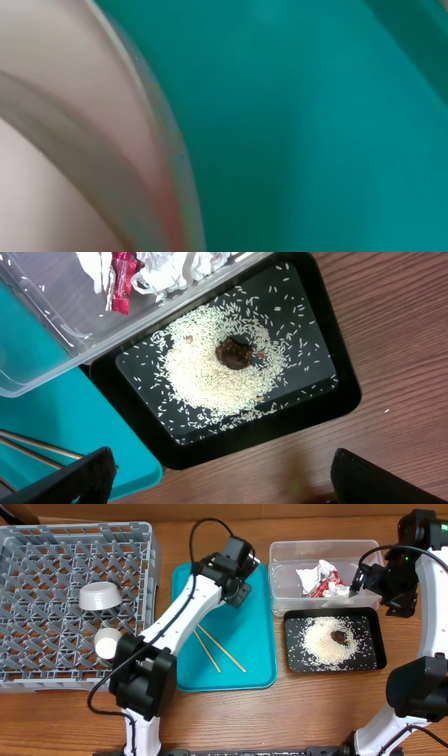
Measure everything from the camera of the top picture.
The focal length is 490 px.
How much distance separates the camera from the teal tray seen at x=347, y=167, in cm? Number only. 19.6
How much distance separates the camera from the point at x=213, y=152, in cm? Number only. 19.7
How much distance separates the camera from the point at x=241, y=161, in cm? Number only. 19.7
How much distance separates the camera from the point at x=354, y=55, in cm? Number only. 19.5
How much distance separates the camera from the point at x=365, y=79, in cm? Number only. 19.5
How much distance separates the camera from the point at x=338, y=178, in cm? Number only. 19.6
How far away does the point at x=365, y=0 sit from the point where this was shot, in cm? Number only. 19.4
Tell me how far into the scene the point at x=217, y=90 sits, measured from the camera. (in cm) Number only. 19.7
